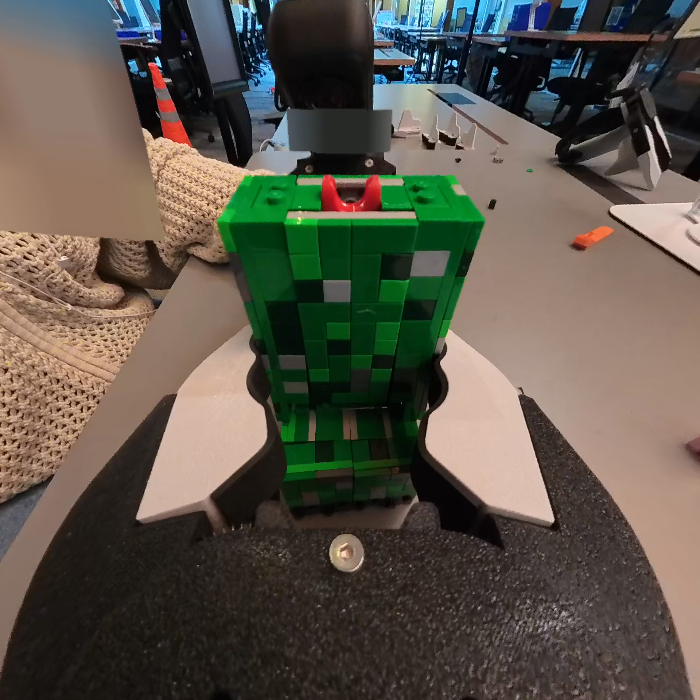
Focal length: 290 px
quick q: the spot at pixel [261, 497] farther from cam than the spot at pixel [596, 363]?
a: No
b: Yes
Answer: a
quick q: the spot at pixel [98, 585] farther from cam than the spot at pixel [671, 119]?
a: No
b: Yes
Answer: a
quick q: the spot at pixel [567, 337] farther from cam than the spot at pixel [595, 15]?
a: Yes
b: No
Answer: b
